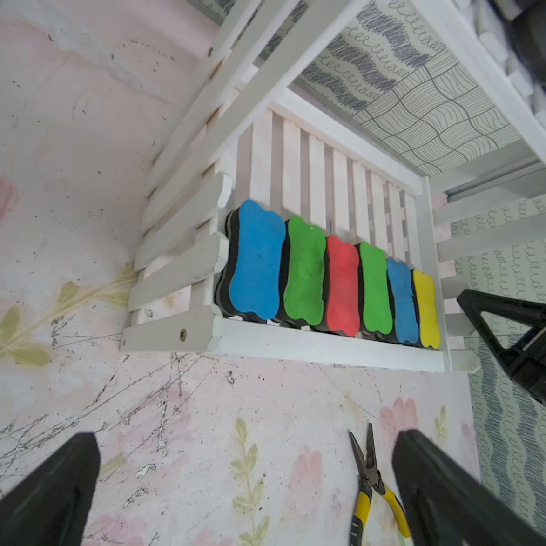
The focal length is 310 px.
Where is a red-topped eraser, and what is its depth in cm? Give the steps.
Pixel: (340, 317)
Edges: (340, 332), (345, 243)
Size in the image = sqrt((345 - 340)^2 + (332 - 243)^2) = 89 px
True size: about 6.7 cm
Distance from the camera = focal length * true size / size in the image = 310 * 6.7 / 89 = 23.3 cm
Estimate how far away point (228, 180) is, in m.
0.173
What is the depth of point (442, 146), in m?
0.670
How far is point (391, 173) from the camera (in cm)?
34.2
